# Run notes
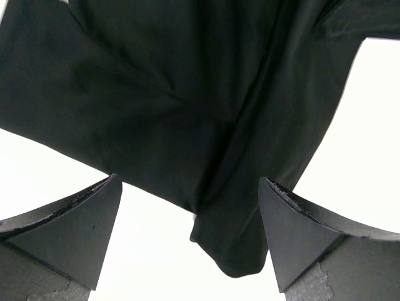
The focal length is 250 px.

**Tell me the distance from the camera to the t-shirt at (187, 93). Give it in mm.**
186 millimetres

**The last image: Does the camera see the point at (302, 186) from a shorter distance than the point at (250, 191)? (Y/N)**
N

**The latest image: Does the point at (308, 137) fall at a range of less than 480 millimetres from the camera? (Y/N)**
Y

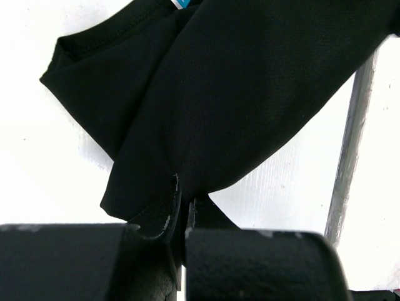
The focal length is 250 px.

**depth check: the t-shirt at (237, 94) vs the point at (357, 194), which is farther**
The point at (357, 194)

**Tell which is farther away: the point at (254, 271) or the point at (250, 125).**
The point at (250, 125)

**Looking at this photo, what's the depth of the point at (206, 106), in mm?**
130 millimetres

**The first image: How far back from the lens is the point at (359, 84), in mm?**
218 millimetres

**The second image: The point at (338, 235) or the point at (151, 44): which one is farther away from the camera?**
The point at (338, 235)

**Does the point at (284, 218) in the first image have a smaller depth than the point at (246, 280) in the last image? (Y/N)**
N

